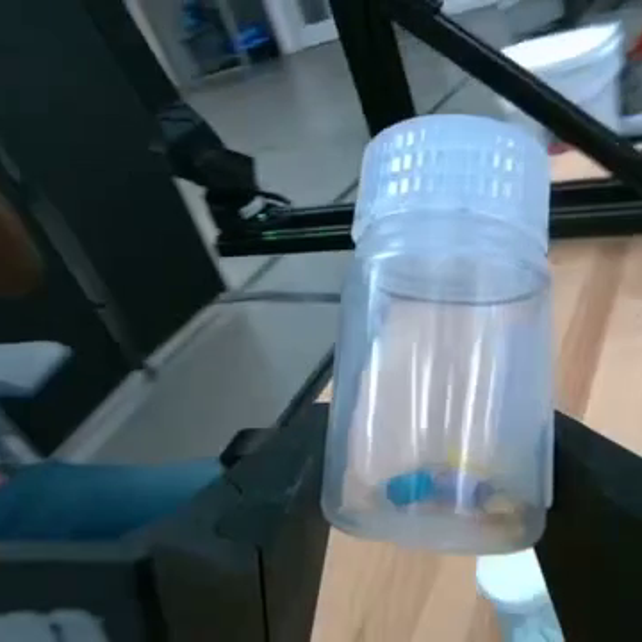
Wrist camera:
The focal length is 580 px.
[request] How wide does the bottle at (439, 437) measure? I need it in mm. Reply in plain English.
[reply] Width-wise, the bottle at (439, 437) comes in at 32 millimetres.
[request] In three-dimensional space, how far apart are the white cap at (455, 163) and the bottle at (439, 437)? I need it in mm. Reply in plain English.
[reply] The segment joining the white cap at (455, 163) and the bottle at (439, 437) has a length of 42 millimetres.
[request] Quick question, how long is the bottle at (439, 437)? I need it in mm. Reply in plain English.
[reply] The estimated length of the bottle at (439, 437) is 66 millimetres.
